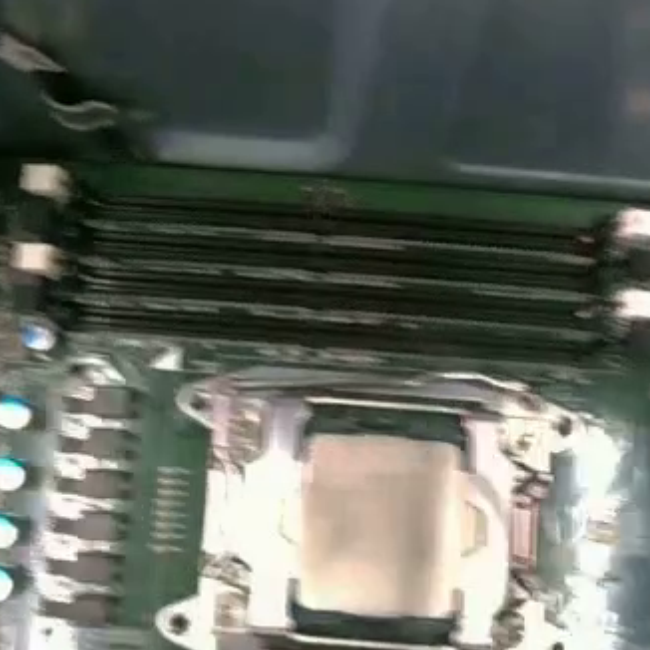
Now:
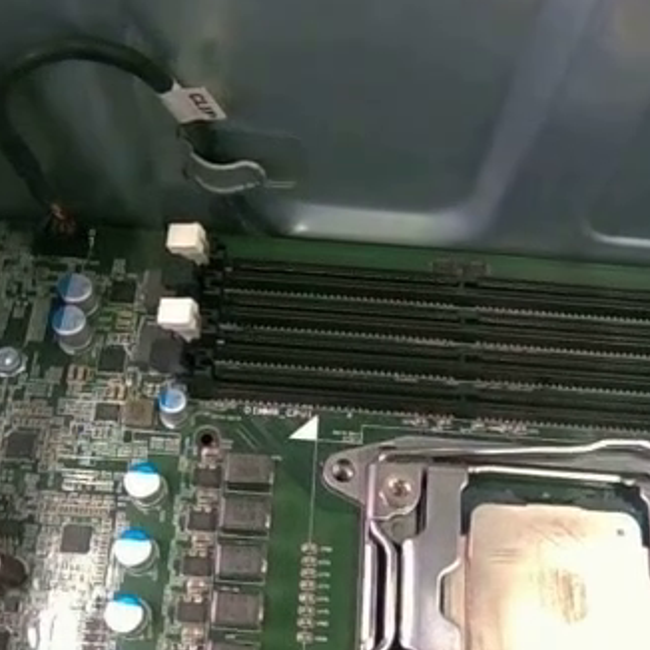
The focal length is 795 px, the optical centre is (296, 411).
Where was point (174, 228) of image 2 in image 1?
[32, 169]
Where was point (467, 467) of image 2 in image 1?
[311, 398]
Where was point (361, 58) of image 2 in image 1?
[181, 17]
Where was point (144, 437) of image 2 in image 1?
[20, 368]
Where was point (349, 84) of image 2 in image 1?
[177, 38]
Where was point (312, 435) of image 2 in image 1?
[172, 366]
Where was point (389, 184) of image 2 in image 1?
[245, 117]
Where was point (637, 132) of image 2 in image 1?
[467, 83]
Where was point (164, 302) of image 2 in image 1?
[23, 247]
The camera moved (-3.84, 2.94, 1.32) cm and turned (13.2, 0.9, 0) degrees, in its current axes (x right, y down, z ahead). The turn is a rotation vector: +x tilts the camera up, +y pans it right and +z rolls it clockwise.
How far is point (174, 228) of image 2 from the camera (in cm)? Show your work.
In image 1: (32, 169)
Lens distortion: small
Corrected for the turn = (32, 169) rotated by (-13.2, -0.9, 0) degrees = (29, 358)
Parallax in x = 29 - 174 = -145 px
Pixels from centre = 29 - 296 = -267 px
Depth = (focal length * move right - pixels from centre * move ahead) / parallax = (795 * (-3.84) - (-267) * 1.32) / (-145) = (-3052.8 - (-352.44)) / (-145) = -2700.36 / (-145) = 18.6 cm
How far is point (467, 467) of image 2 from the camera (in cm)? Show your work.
In image 1: (311, 398)
Lens distortion: small
Corrected for the turn = (311, 398) rotated by (-13.2, -0.9, 0) degrees = (299, 584)
Parallax in x = 299 - 467 = -168 px
Pixels from centre = 299 - 296 = 3 px
Depth = (focal length * move right - pixels from centre * move ahead) / parallax = (795 * (-3.84) - 3 * 1.32) / (-168) = (-3052.8 - 3.96) / (-168) = -3056.76 / (-168) = 18.2 cm
